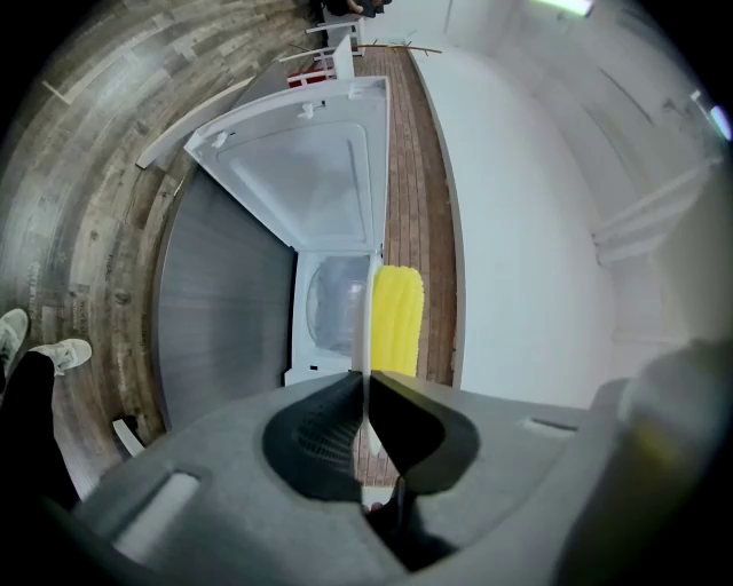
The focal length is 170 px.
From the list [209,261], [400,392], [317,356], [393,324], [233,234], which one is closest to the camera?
[400,392]

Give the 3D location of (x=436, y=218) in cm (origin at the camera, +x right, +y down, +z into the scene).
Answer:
(42.0, -44.1, 94.7)

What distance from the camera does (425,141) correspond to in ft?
3.311

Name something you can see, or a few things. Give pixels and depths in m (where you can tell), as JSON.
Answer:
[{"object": "plate", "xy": [364, 331]}, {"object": "corn", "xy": [397, 321], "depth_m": 0.146}]

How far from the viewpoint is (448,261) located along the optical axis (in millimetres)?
918

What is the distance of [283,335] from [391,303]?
1.195ft

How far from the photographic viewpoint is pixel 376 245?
0.401 metres

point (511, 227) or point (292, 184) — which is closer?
point (292, 184)

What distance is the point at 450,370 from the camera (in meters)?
0.860

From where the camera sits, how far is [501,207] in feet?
2.607

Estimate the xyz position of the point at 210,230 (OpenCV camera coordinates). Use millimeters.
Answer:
(-224, -87, 189)

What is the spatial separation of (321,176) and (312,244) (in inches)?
8.85

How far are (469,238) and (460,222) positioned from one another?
0.096 metres

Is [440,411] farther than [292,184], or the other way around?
[292,184]

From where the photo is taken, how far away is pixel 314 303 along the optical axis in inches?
18.66

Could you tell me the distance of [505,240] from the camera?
2.546ft

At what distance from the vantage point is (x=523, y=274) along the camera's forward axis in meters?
0.751

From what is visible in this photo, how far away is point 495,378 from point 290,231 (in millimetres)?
1077
